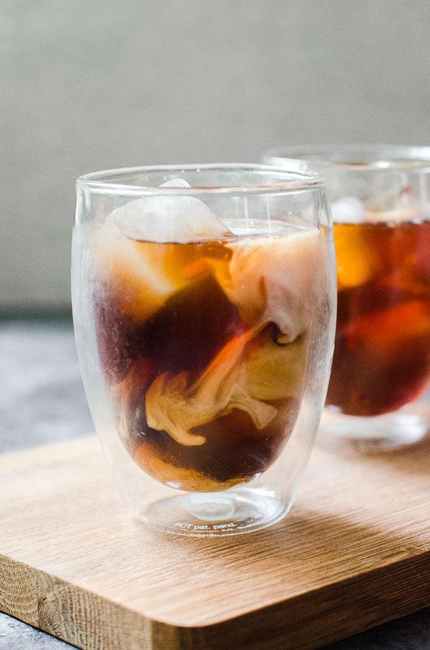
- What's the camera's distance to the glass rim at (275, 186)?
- I'd estimate 17.5 in.
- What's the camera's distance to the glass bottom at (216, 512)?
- I'd estimate 19.0 in.
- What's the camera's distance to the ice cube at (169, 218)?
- I'd estimate 17.4 in.
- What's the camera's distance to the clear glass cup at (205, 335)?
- I'd estimate 17.6 in.
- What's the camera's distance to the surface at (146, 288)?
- I'd estimate 17.6 in.
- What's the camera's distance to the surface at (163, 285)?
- I'd estimate 17.5 in.
